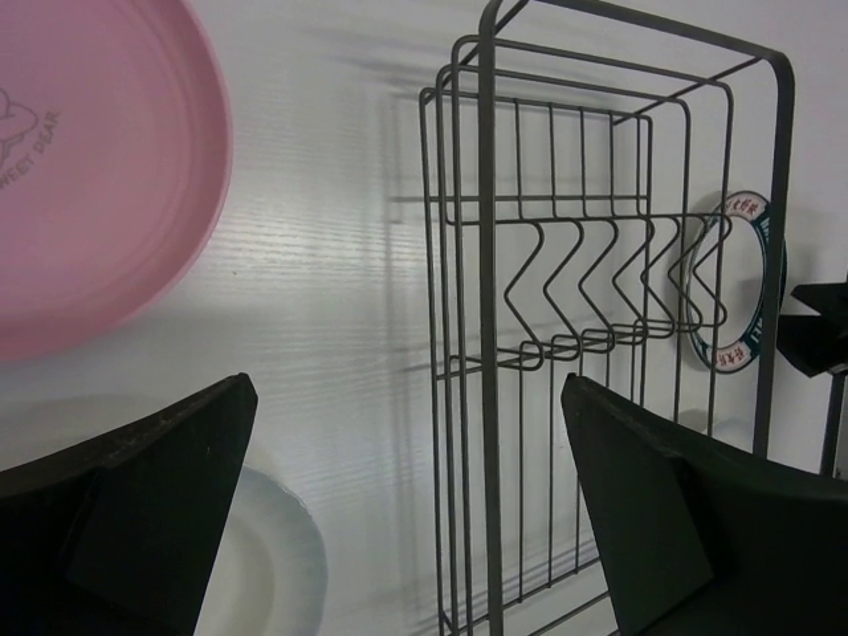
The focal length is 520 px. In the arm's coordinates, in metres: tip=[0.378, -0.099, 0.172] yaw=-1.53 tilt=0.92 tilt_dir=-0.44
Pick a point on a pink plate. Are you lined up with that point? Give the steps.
Pink plate: at (115, 129)
Spot straight below the gripper: (262, 331)
Offset right in the image ≈ -0.065 m
Offset up in the image ≈ 0.100 m
Image right, in the arm's axes = (cos(yaw), sin(yaw)) = (cos(-1.53), sin(-1.53)) = (0.041, -0.999)
Image up, in the arm's axes = (-sin(yaw), cos(yaw)) = (0.999, 0.041)
Move = offset right * image right + offset up * image up = -0.065 * (0.041, -0.999) + 0.100 * (0.999, 0.041) = (0.097, 0.069) m
Goal = tip + move = (0.378, -0.099) + (0.097, 0.069) = (0.475, -0.030) m
Length of the move = sqrt(0.097^2 + 0.069^2) = 0.119 m
Lined up (within 0.02 m)? 0.119 >= 0.02, so no
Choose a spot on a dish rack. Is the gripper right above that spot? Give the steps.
Dish rack: at (566, 158)
Spot straight below the gripper: (262, 331)
Offset right in the image ≈ 0.223 m
Offset up in the image ≈ 0.115 m
Image right, in the arm's axes = (cos(yaw), sin(yaw)) = (cos(-1.53), sin(-1.53)) = (0.041, -0.999)
Image up, in the arm's axes = (-sin(yaw), cos(yaw)) = (0.999, 0.041)
Move = offset right * image right + offset up * image up = 0.223 * (0.041, -0.999) + 0.115 * (0.999, 0.041) = (0.124, -0.218) m
Goal = tip + move = (0.378, -0.099) + (0.124, -0.218) = (0.502, -0.317) m
Length of the move = sqrt(0.124^2 + (-0.218)^2) = 0.251 m
Lined up (within 0.02 m)? 0.251 >= 0.02, so no
